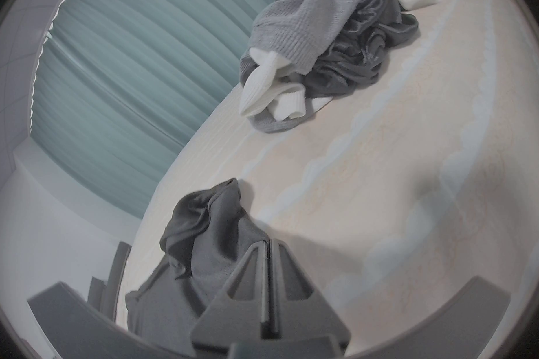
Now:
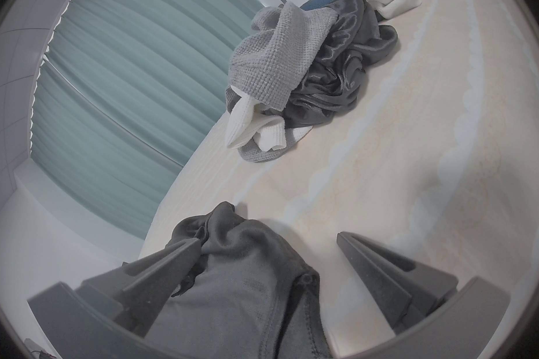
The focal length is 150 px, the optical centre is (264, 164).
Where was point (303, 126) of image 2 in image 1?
[323, 96]
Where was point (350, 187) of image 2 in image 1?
[377, 151]
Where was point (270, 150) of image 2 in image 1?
[287, 119]
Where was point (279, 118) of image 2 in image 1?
[299, 85]
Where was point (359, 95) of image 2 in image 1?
[380, 72]
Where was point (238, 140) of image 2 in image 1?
[254, 106]
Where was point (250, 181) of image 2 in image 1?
[262, 151]
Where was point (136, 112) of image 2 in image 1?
[140, 90]
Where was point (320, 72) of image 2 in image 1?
[346, 42]
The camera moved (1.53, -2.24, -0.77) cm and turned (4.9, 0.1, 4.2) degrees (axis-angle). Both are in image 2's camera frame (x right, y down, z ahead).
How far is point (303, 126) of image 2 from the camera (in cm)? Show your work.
Same point in image 1: (323, 96)
Lens distortion: too large to triangulate
Depth by eye ≈ 15.8 cm
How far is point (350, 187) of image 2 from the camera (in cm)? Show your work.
Same point in image 1: (377, 151)
Lens distortion: too large to triangulate
Depth by eye ≈ 9.3 cm
